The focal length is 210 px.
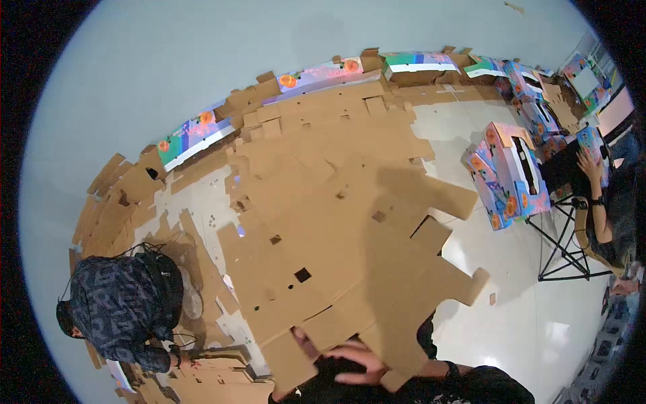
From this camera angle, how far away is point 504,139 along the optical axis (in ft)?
1.875

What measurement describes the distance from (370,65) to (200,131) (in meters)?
0.879

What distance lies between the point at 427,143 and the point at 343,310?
84.4 cm

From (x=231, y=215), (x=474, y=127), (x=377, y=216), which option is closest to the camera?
(x=377, y=216)

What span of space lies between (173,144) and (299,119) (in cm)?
68.1

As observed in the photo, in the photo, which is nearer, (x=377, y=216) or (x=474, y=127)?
(x=377, y=216)

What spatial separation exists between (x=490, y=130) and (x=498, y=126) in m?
0.047

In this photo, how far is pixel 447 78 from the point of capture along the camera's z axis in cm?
97.4

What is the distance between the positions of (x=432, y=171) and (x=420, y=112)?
340mm

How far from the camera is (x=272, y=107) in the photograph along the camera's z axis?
870 millimetres

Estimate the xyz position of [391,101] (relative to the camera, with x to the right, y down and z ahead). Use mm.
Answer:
(283, -563, 899)

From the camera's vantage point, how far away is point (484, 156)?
67.9 centimetres

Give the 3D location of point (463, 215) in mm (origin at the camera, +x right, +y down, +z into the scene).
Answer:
(300, 3, 413)

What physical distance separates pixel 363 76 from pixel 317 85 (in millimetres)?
232

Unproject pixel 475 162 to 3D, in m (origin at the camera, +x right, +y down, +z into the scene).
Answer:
(0.619, -0.228, 0.737)

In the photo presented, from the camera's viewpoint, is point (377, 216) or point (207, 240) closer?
point (377, 216)

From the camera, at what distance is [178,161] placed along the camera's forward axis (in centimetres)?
83.1

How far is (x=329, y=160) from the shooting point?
0.777 m

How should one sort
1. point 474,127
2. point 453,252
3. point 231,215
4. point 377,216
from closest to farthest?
point 377,216 < point 453,252 < point 231,215 < point 474,127

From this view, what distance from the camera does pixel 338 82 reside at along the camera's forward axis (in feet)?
2.767

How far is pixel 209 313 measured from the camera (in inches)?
30.14

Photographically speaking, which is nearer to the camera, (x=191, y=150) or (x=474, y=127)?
(x=191, y=150)

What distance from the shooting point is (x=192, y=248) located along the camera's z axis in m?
0.875
